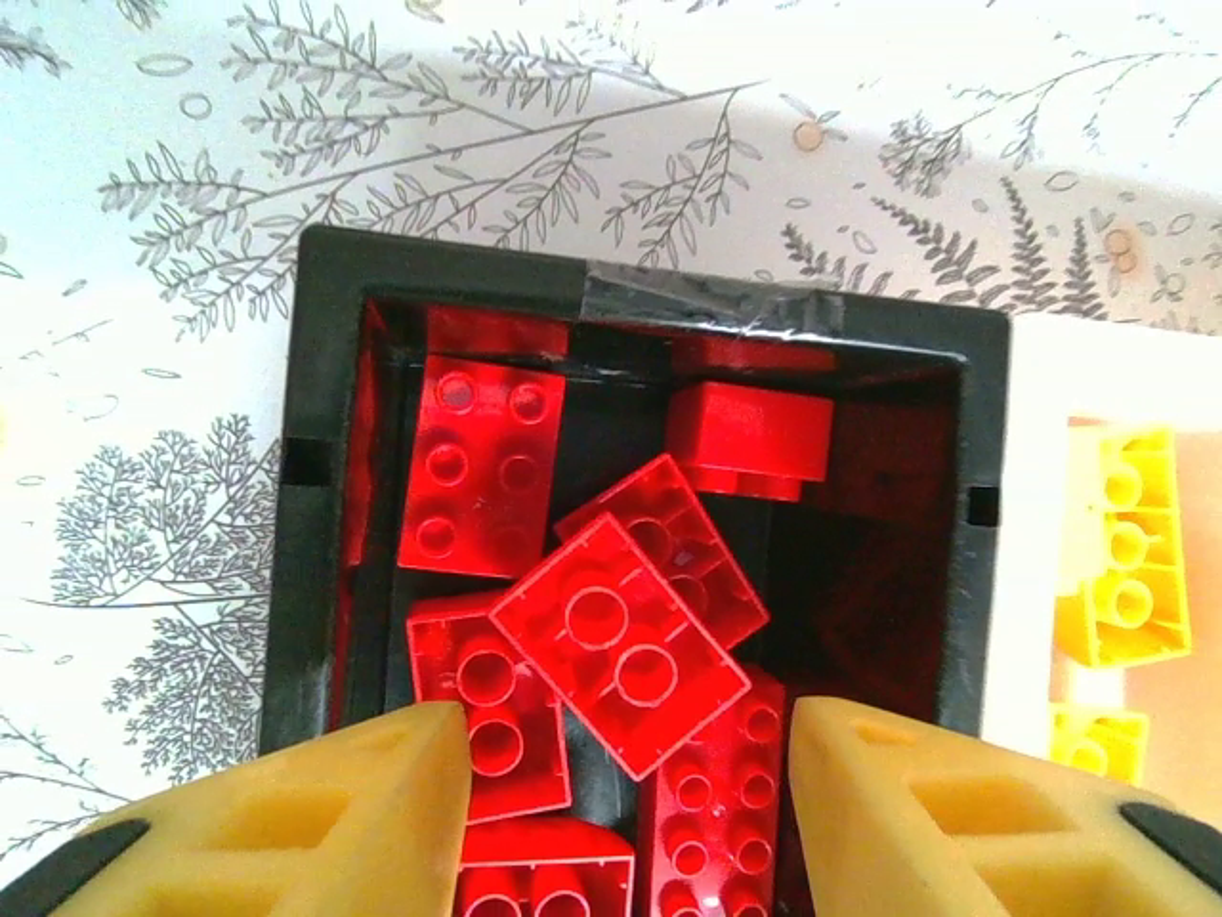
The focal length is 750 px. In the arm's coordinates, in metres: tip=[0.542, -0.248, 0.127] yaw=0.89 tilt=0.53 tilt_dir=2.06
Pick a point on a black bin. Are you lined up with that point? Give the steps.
Black bin: at (316, 478)
Where the gripper would land: (569, 646)
Gap right in the image ~ -0.041 m
Gap up in the image ~ 0.033 m
Image right, in the arm's axes = (cos(yaw), sin(yaw)) = (cos(0.89), sin(0.89)) = (0.629, 0.777)
Image up, in the arm's axes = (-sin(yaw), cos(yaw)) = (-0.777, 0.629)
Move = gap right * image right + gap up * image up = -0.041 * (0.629, 0.777) + 0.033 * (-0.777, 0.629) = (-0.051, -0.011) m
Goal = tip + move = (0.542, -0.248) + (-0.051, -0.011) = (0.491, -0.259) m
Distance to move = sqrt((-0.051)**2 + (-0.011)**2) = 0.052 m
Lined up (within 0.02 m)? 0.052 >= 0.02, so no
